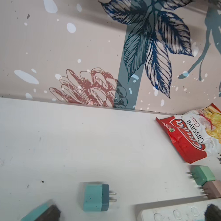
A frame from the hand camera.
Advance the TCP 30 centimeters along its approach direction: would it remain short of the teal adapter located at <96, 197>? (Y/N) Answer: N.
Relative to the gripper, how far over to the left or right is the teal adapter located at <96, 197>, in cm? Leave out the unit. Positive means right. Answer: -6.3
